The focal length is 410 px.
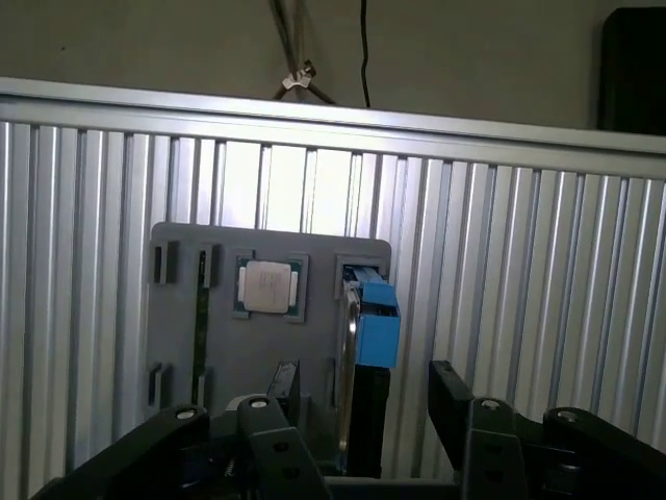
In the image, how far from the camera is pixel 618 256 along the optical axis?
1.202 ft

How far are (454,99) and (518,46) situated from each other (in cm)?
24.2

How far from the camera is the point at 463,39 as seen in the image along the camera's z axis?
114.2 centimetres

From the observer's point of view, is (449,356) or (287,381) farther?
(449,356)

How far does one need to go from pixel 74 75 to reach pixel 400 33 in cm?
92.0

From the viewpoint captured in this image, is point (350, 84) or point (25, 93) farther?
point (350, 84)

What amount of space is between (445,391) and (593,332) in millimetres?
320

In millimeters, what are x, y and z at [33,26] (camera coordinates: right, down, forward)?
(-836, -636, 1136)

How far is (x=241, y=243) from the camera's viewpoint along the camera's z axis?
350 mm

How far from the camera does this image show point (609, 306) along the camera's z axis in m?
0.370

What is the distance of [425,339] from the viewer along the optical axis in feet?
1.209

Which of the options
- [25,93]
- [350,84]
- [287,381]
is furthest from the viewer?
[350,84]

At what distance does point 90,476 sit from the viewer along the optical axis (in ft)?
0.254

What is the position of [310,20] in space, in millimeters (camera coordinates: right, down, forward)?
(-64, -650, 1131)

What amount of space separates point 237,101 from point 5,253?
0.244 m

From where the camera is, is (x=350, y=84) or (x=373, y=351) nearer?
(x=373, y=351)

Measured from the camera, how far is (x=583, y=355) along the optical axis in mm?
372

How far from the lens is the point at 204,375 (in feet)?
1.153

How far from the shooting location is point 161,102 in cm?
34.9

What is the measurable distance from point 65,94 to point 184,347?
0.784 feet

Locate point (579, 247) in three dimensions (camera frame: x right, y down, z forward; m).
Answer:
(0.219, -0.007, 0.365)

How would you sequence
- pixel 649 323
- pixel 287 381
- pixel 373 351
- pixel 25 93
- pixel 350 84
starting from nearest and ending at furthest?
pixel 287 381 → pixel 373 351 → pixel 25 93 → pixel 649 323 → pixel 350 84

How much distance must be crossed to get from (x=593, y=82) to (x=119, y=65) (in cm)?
133.6
